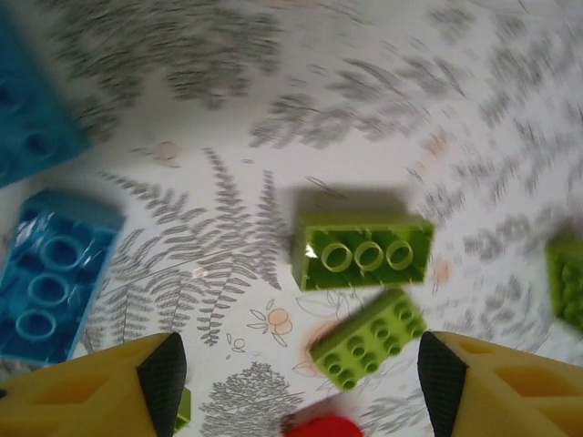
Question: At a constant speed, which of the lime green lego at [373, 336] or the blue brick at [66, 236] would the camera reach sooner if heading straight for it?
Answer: The blue brick.

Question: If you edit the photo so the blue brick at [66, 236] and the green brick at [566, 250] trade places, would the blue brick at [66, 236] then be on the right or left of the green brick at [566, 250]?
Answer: Right.

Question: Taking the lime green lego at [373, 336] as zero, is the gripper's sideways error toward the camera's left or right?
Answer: Left.

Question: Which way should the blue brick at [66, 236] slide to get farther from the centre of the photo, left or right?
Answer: Left.

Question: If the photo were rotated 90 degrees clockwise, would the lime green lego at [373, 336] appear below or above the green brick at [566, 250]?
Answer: Above.

